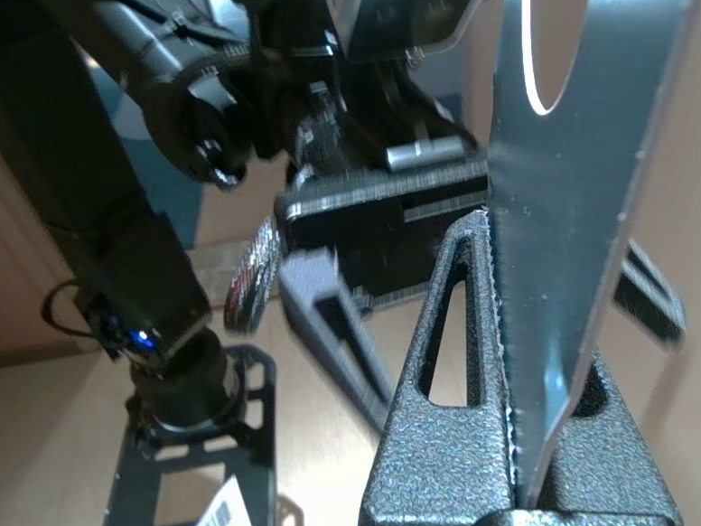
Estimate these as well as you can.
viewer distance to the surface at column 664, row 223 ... 54 centimetres
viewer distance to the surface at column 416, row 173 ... 21 centimetres
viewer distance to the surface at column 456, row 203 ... 21 centimetres
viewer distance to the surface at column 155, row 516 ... 60 centimetres
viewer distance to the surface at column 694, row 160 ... 47 centimetres
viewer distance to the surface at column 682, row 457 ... 60 centimetres
